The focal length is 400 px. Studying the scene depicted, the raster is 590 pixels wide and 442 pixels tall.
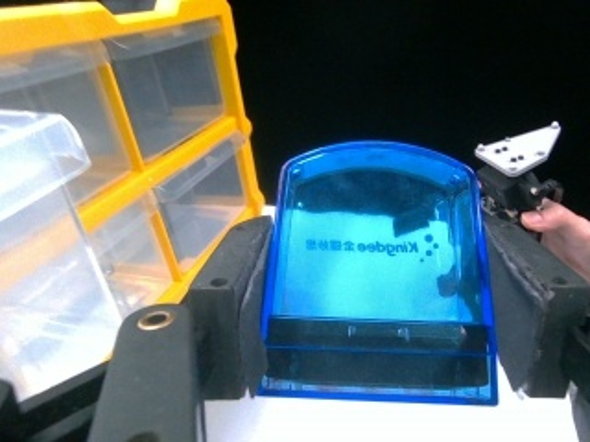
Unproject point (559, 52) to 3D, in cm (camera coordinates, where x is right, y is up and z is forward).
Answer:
(38.9, 24.9, 55.1)

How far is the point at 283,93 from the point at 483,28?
34.1cm

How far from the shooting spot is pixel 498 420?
319 mm

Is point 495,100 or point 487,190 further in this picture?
point 495,100

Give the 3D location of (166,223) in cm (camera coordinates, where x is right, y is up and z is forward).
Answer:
(-9.6, -0.2, 31.5)

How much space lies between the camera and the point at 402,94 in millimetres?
653

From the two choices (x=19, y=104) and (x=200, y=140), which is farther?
(x=200, y=140)

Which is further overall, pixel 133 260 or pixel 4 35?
pixel 133 260

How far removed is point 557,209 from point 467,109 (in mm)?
355

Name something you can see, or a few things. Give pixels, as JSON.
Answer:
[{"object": "blue box", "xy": [377, 267]}, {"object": "clear drawer", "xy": [6, 212]}]

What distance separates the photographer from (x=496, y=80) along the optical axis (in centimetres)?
59.7

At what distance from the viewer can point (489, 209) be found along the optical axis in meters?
0.37

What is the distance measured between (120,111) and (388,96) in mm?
504

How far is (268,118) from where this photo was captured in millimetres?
752

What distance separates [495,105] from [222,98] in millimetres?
468

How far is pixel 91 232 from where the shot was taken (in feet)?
0.80

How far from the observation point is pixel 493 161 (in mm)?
341

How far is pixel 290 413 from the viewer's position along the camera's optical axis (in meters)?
0.35
